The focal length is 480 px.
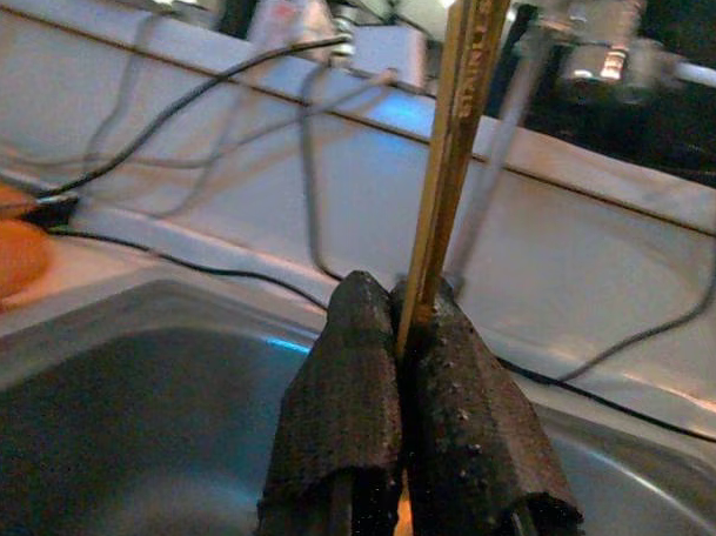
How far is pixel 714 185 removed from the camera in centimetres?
41.6

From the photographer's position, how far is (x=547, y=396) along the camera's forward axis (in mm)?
455

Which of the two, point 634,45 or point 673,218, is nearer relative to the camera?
point 634,45

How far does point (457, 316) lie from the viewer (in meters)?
0.07

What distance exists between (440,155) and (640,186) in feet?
1.43

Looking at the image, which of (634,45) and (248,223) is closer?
(634,45)

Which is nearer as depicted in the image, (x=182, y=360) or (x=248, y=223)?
(x=182, y=360)

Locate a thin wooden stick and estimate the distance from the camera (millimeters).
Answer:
(460, 125), 61 millimeters

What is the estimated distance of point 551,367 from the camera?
47.7 cm

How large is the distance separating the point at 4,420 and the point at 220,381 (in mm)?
166

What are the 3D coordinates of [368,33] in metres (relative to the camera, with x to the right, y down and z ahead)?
(0.009, -0.208, 0.412)

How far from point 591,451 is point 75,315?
0.42 metres

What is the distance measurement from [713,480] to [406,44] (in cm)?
45.4

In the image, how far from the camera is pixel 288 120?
45.2 cm

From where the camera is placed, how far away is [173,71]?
0.46 meters

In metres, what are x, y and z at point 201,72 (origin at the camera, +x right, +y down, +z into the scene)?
(-0.151, -0.189, 0.451)

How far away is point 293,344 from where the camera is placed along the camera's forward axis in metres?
0.41

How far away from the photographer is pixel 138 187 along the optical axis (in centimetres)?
48.9
